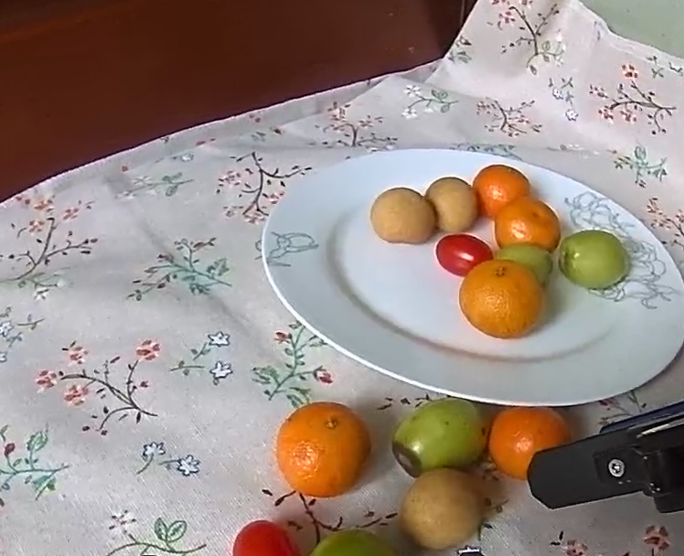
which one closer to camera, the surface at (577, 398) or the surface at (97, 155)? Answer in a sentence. The surface at (577, 398) is the nearer one.
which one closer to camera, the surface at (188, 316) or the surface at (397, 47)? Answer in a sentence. The surface at (188, 316) is the nearer one.
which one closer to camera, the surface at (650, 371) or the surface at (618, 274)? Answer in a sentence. The surface at (650, 371) is the nearer one.
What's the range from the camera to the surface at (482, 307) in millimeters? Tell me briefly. Estimated at 271 mm.
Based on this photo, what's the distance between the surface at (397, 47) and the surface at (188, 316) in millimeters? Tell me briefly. Around 282 mm.
